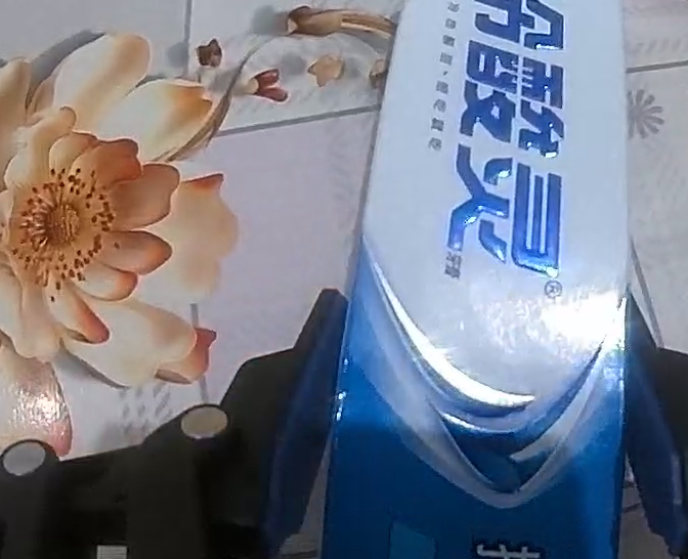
how far is it the spot at pixel (203, 475) to the spot at pixel (620, 58)
(in cm) Round it.
10 centimetres or so.
Is the spot at pixel (597, 170) nearer the camera than the spot at pixel (203, 475), or is it the reverse?
The spot at pixel (203, 475) is nearer the lens.
The spot at pixel (618, 292) closer than 6 centimetres to the lens?
no
Along the viewing direction, how far away is the spot at pixel (620, 58)? (in cm) Round it.
Somewhere near 11 centimetres.
